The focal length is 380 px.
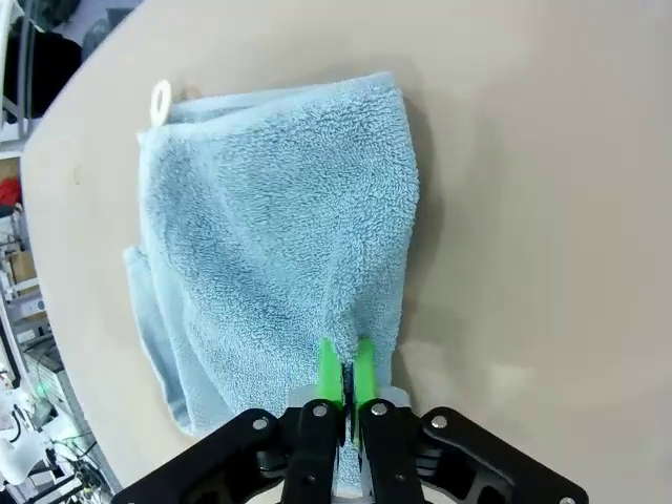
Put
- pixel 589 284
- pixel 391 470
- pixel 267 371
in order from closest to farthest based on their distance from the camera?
1. pixel 391 470
2. pixel 589 284
3. pixel 267 371

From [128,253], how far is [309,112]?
6.45 inches

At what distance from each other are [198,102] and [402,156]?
12.4 centimetres

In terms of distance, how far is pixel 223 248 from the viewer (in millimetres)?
169

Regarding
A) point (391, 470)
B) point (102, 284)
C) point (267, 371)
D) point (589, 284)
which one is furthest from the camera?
point (102, 284)

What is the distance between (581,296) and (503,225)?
4.0 centimetres

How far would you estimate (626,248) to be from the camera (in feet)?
0.35

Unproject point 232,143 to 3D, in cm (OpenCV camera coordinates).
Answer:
(-4.3, -4.8, 14.6)

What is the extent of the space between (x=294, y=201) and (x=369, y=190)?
0.03 meters

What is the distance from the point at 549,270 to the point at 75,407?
1614mm

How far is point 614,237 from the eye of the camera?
0.11 meters

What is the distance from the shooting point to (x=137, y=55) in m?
0.21

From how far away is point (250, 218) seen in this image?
15.4 centimetres

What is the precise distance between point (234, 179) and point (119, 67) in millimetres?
184

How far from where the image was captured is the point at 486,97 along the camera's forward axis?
0.12m

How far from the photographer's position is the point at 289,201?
0.478 ft

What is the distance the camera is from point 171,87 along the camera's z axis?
201mm

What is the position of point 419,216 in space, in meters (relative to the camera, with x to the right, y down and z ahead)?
(0.030, -0.016, 0.139)

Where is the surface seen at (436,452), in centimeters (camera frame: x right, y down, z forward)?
(2.7, 5.2, 9.2)

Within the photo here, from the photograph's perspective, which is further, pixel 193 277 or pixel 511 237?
pixel 193 277

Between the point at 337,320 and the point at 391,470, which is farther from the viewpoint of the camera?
the point at 337,320

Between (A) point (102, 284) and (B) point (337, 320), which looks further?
(A) point (102, 284)

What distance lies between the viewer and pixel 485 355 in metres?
0.14
